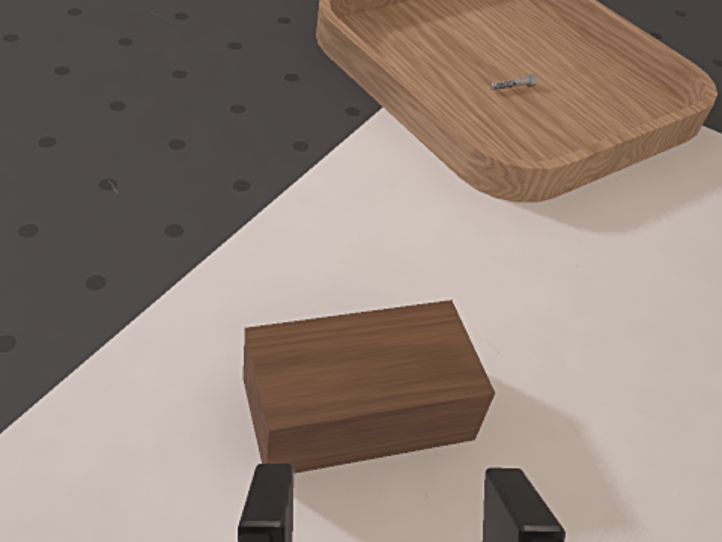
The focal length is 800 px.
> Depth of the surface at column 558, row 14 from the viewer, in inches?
26.4 in
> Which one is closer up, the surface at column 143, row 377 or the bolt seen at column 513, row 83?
the surface at column 143, row 377
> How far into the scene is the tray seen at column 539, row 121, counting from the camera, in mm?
559 mm
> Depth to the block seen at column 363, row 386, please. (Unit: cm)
34.2 cm
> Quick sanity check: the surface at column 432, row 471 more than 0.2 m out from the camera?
yes
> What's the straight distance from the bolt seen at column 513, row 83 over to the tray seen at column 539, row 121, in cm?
3.9 cm
